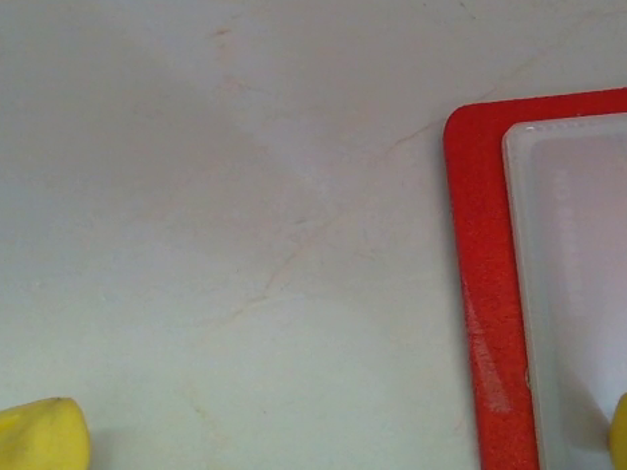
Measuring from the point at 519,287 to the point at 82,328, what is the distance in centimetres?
8.8

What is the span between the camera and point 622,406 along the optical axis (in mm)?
88

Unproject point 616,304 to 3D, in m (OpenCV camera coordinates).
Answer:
(0.059, 0.014, 0.099)

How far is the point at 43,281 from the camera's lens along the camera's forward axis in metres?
0.111

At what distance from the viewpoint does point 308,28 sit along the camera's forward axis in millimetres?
113

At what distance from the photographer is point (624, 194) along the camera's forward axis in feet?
0.335

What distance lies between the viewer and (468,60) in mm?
110

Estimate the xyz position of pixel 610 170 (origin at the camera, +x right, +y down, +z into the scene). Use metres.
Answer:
(0.060, -0.013, 0.103)

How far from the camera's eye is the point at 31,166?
115mm

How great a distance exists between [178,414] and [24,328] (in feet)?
0.121

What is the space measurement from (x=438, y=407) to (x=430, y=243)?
0.106 feet

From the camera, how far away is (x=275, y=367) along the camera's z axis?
0.106 m

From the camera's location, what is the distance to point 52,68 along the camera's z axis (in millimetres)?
117

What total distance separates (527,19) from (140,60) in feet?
0.276

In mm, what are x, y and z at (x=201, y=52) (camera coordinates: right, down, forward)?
(-24, -40, 115)

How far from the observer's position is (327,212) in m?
0.108

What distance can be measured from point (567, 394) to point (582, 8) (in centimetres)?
8.0
